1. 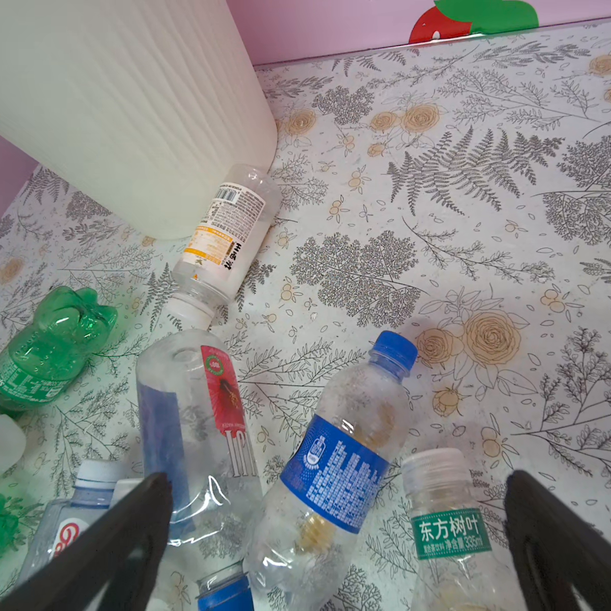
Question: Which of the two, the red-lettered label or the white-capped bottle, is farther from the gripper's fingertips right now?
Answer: red-lettered label

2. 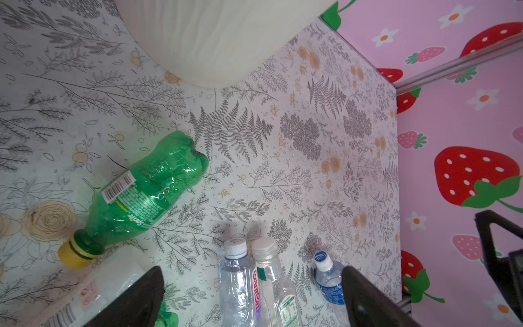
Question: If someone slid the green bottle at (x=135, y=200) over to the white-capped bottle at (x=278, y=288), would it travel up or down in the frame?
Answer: down

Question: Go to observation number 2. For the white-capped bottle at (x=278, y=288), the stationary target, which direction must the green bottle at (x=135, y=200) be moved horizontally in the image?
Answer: right

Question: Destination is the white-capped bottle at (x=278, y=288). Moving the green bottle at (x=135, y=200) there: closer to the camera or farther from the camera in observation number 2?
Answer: farther

